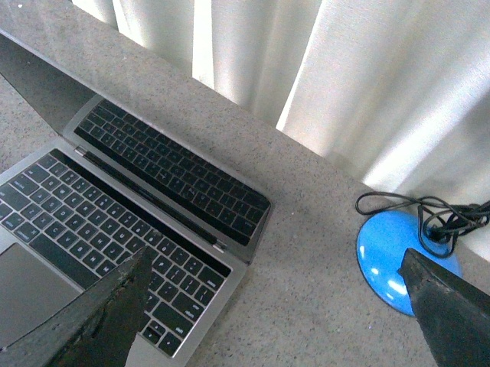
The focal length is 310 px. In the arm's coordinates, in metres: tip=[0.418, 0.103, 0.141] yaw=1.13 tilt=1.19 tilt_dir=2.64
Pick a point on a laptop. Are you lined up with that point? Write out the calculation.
Laptop: at (115, 187)
Going straight down, the gripper lands at: (213, 365)
Gap right in the picture ~ -0.138 m
Gap up in the picture ~ 0.187 m
Picture right, in the arm's axes = (cos(yaw), sin(yaw)) = (cos(1.13), sin(1.13)) = (0.427, 0.904)
Picture up, in the arm's axes = (-sin(yaw), cos(yaw)) = (-0.904, 0.427)
Move = gap right * picture right + gap up * picture up = -0.138 * (0.427, 0.904) + 0.187 * (-0.904, 0.427) = (-0.228, -0.045) m
New position = tip + move = (0.418, 0.103) + (-0.228, -0.045) = (0.190, 0.058) m
Distance to move = sqrt((-0.228)**2 + (-0.045)**2) = 0.232 m
Lined up (within 0.02 m)? 0.232 >= 0.02, so no
